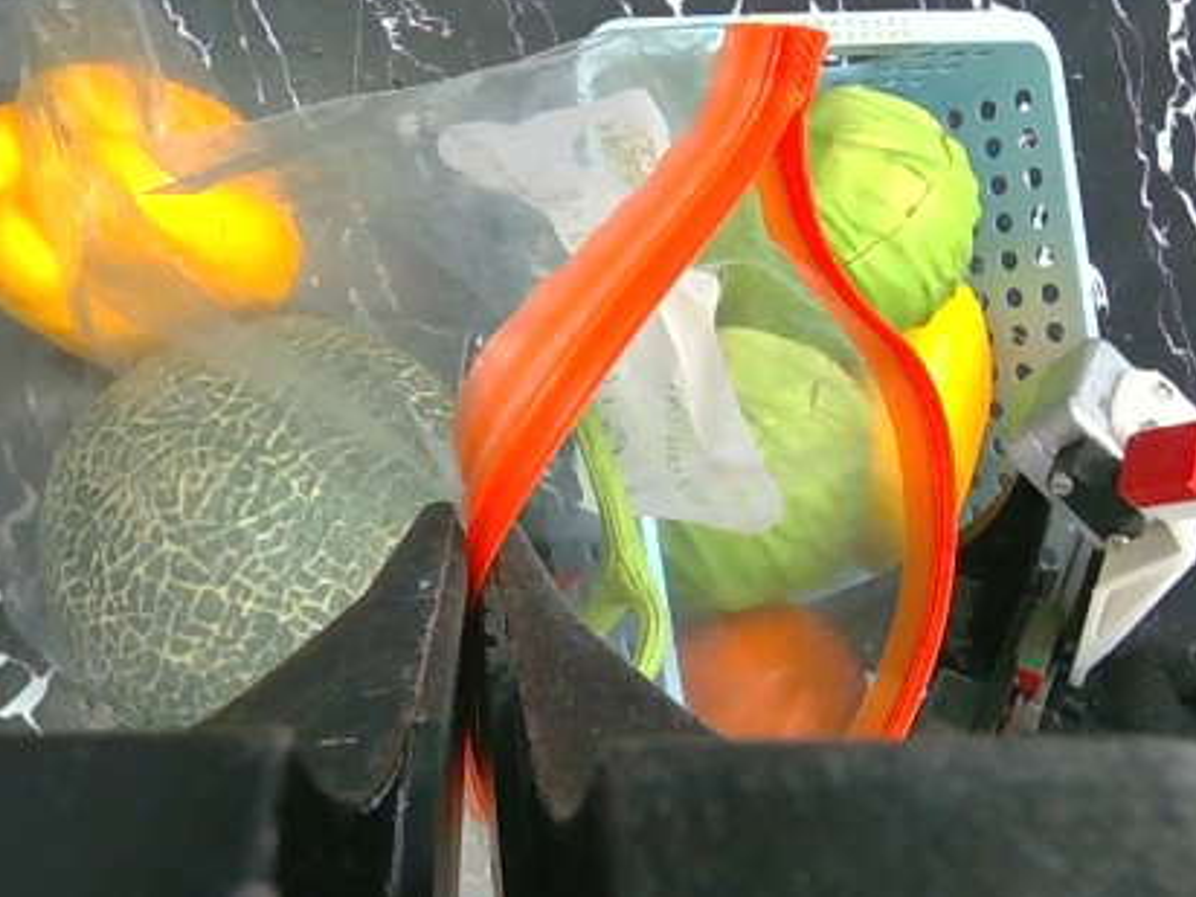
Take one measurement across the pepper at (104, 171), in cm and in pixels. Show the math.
Real size ≈ 7.8 cm
Endpoints: (68, 68), (164, 339)
Size in pixels = √((164 - 68)² + (339 - 68)²) = 288 px
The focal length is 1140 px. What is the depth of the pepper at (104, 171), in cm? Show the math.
Distance from the camera = focal length · real size / size in pixels = 1140 · 7.8 / 288 = 30.9 cm
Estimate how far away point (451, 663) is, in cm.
9.9
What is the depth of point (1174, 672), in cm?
31.0
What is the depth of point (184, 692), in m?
0.238
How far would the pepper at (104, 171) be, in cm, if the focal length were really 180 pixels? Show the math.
Distance from the camera = focal length · real size / size in pixels = 180 · 7.8 / 288 = 4.9 cm
